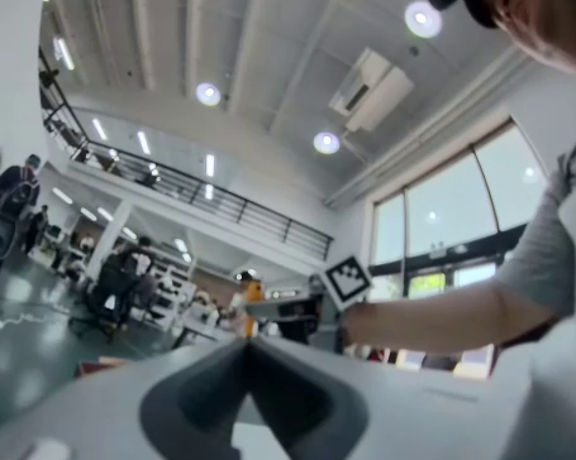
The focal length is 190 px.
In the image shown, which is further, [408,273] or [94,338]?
[408,273]

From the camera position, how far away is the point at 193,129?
464.1cm

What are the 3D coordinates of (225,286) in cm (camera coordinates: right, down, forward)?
(-246.3, 229.8, 721.4)

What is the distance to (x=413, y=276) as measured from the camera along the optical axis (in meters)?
3.027

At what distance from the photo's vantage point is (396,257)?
360.8cm

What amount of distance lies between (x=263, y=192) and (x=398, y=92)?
3.656 metres

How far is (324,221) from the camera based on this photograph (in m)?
5.450

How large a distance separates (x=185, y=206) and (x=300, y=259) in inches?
113.63

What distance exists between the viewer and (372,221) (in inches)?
178.86

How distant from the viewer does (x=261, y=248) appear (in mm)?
4219

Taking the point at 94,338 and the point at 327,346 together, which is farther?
the point at 94,338

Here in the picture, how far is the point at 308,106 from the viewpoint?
179.95 inches

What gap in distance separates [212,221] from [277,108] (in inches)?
143.69

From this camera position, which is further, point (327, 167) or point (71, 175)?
point (327, 167)

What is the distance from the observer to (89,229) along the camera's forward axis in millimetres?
5229

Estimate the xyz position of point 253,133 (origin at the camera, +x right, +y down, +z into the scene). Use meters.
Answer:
(-0.920, -2.900, 5.333)

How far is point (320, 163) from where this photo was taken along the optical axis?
600.4cm

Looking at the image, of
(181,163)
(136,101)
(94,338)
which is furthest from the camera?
(181,163)

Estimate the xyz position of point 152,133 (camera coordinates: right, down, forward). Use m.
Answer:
(-4.582, -3.587, 5.307)

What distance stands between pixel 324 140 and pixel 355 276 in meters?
4.409

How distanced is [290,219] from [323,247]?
1.178 m

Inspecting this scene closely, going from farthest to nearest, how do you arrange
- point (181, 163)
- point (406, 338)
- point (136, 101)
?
point (181, 163), point (136, 101), point (406, 338)

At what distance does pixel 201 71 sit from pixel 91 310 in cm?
605.9
